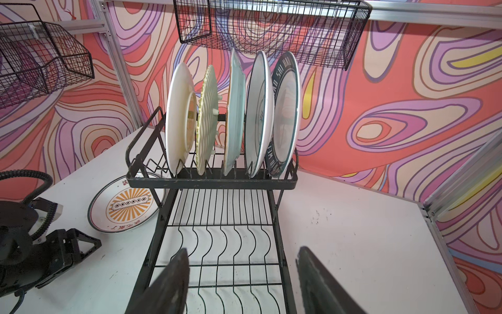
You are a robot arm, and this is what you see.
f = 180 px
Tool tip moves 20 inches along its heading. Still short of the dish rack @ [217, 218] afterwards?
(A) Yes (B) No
B
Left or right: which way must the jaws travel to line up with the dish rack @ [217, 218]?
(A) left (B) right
A
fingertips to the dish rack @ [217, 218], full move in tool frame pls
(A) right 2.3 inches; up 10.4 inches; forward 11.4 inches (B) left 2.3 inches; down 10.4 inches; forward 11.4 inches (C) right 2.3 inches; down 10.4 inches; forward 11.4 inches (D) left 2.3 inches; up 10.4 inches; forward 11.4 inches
B
